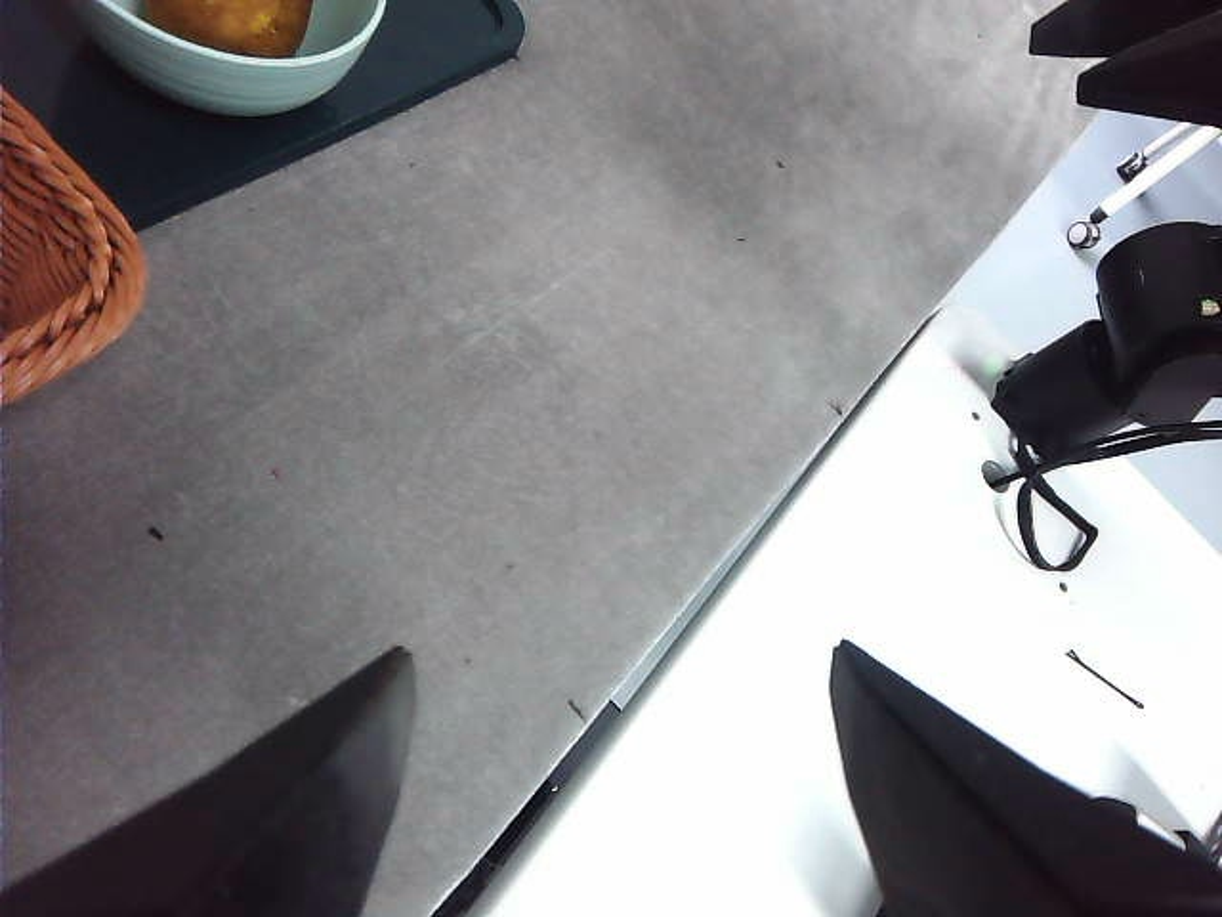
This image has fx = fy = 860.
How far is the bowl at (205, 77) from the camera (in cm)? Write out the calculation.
True span ≈ 8.8 cm
Edge pixels: (113, 58), (358, 58)
Apparent span = 358 - 113 = 245 px
Distance = focal length * true span / apparent span = 860 * 8.8 / 245 = 30.9 cm
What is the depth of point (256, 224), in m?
0.346
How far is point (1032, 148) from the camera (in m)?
0.663
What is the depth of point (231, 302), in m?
0.328
